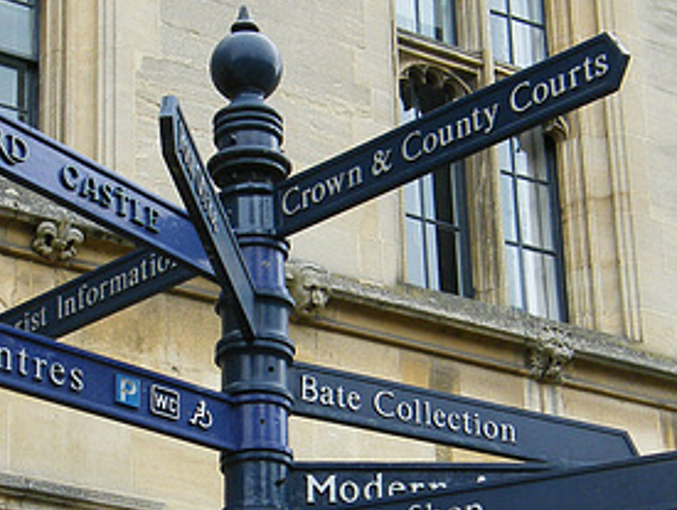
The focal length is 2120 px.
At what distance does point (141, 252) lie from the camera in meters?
6.80

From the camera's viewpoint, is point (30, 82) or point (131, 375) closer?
point (131, 375)

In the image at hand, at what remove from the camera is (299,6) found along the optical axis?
12.9 m

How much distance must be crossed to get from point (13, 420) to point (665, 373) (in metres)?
4.39

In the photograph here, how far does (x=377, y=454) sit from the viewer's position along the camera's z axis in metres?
11.9

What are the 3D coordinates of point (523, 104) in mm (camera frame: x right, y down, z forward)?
(589, -479, 6805)

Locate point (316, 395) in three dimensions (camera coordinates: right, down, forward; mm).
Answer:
(-71, 452, 6815)

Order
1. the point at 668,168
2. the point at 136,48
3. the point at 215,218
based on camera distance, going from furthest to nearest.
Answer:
the point at 668,168 > the point at 136,48 > the point at 215,218

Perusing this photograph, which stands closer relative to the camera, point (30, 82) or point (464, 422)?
point (464, 422)

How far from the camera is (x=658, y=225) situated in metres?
13.8

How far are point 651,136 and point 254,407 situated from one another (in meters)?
8.19

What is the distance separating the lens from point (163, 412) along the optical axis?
20.7ft

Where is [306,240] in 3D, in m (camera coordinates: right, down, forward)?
(-0.18, -0.08, 12.17)

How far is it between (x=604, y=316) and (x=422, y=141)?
6.77 meters

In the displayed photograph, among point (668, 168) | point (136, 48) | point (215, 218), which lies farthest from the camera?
point (668, 168)

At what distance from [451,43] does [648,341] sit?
7.95 ft

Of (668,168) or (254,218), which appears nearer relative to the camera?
(254,218)

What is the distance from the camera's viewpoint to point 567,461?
23.0ft

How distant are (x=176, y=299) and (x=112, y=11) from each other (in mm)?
1788

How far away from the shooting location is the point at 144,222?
647 cm

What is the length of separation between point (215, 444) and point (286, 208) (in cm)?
87

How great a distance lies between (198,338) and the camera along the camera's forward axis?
11.4 m

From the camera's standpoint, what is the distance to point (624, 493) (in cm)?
613
